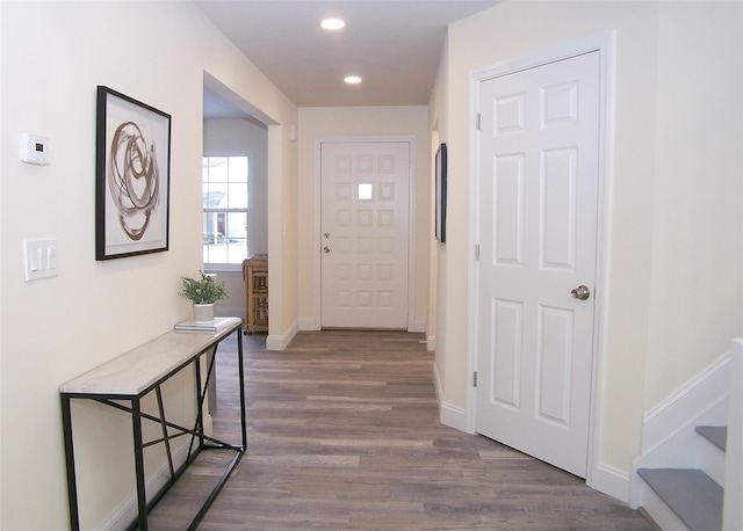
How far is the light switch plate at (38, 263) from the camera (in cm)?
169.5
